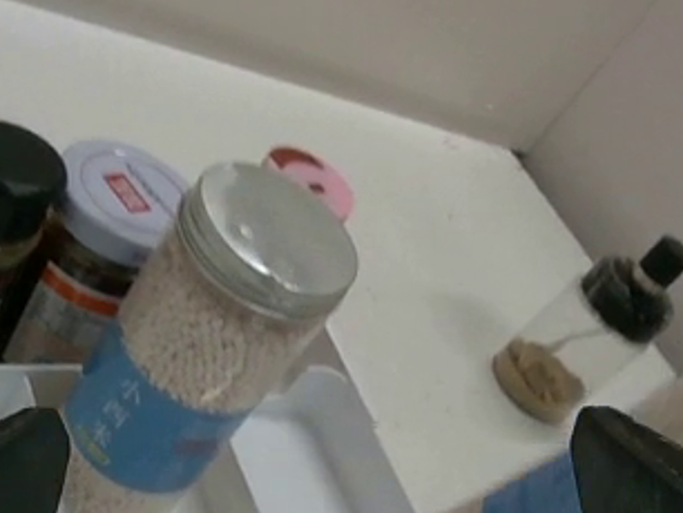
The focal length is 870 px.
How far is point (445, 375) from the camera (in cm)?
55.7
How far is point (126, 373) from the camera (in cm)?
28.4
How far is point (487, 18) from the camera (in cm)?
79.2
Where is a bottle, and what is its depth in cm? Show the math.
Position in the image: (594, 328)
Endpoints: (514, 403), (682, 246)
Apparent size = sqrt((682 - 514)^2 + (403 - 246)^2) = 230 px
Real size: about 14.5 cm
Depth = focal length * real size / apparent size = 870 * 14.5 / 230 = 54.8 cm
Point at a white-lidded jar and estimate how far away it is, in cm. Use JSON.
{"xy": [253, 268], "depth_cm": 24.9}
